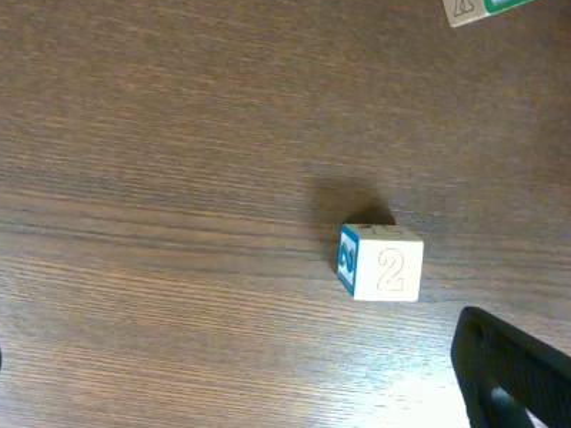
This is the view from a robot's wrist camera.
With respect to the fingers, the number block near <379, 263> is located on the right.
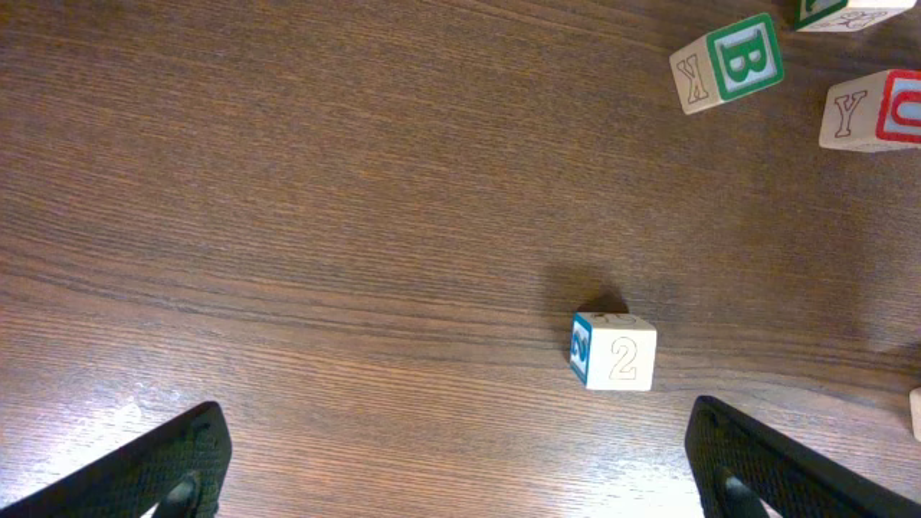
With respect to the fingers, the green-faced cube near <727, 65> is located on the right.
